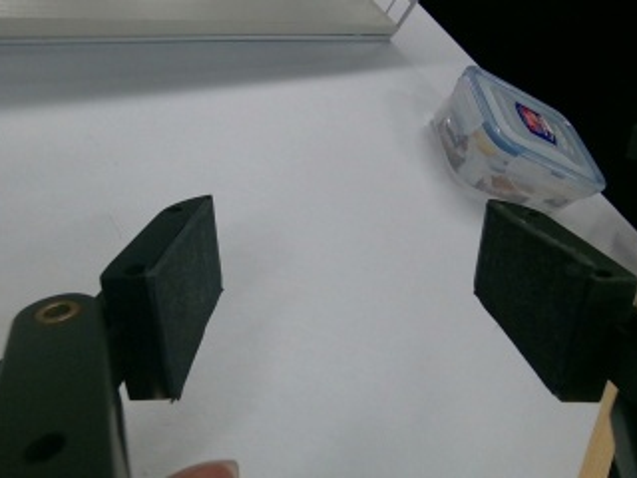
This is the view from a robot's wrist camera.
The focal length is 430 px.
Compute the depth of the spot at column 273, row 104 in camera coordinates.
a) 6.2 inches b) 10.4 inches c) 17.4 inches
b)
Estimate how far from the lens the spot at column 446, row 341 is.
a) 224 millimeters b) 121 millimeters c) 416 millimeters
a)
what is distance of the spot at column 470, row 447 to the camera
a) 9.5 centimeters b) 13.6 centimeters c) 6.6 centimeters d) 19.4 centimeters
d)
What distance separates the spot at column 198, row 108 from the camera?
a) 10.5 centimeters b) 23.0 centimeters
b)
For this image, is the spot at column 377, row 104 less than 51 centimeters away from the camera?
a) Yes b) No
a)
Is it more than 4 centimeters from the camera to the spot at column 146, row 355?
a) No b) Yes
b)
